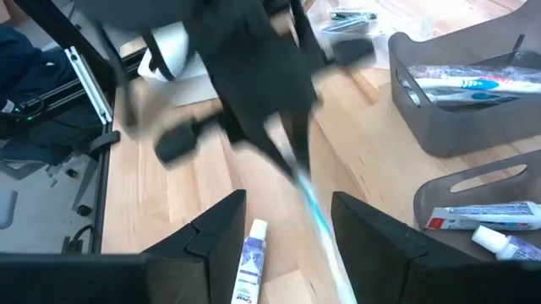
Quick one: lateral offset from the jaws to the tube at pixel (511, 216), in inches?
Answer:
7.5 inches to the right.
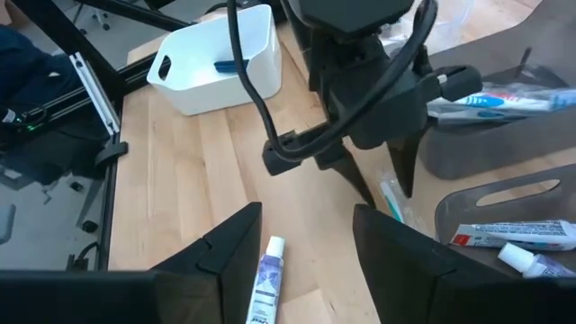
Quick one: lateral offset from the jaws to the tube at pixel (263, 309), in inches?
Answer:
1.2 inches to the left.
